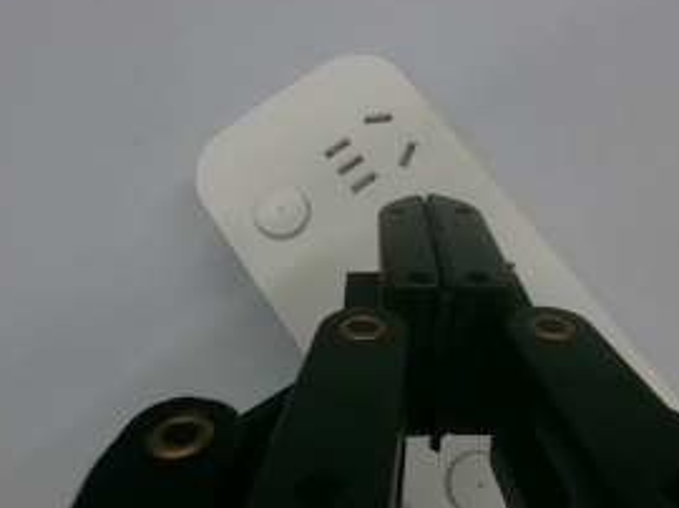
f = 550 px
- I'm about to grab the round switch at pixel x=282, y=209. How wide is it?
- 14 mm
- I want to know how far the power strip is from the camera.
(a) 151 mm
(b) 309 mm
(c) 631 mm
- a
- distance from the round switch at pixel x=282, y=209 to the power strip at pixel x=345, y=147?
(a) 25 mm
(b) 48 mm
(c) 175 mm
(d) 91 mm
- a
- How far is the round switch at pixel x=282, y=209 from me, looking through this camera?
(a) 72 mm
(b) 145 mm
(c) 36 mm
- b
